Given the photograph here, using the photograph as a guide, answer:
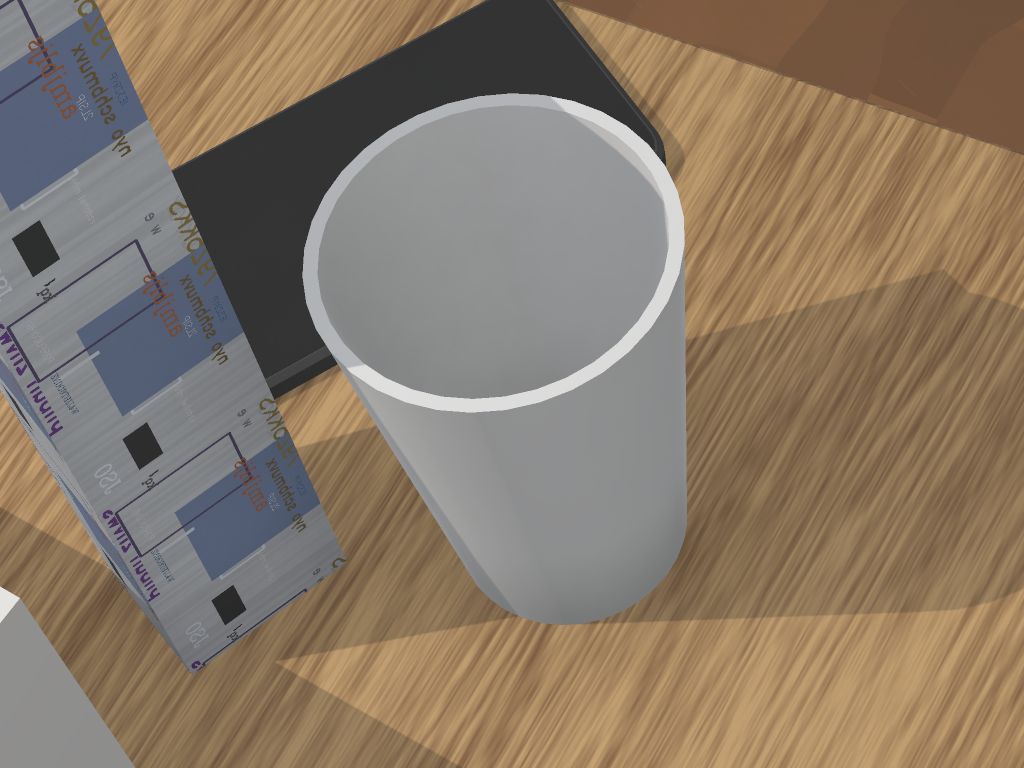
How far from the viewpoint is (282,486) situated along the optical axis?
1.890ft

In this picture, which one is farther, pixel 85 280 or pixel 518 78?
pixel 518 78

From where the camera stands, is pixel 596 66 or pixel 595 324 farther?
pixel 596 66

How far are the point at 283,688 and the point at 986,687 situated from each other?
155 mm

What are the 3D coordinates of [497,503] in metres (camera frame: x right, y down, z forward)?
(-0.003, 0.024, 0.537)

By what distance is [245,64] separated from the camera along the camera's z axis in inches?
27.50

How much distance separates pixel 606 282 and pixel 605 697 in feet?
0.30

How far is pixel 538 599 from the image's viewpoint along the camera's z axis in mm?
583

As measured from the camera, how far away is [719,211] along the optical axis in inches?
25.55

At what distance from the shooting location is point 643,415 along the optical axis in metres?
0.53

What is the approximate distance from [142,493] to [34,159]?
104 millimetres

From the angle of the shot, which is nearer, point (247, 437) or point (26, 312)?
point (26, 312)

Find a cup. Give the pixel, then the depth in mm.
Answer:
[512, 303], 584 mm

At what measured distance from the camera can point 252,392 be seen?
0.55 m

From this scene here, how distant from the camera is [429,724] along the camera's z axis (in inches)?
23.15

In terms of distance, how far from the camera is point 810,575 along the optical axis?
23.32 inches

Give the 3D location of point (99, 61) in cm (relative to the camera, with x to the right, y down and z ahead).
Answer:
(-7.0, -5.5, 45.7)

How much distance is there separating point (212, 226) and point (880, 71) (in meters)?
0.91
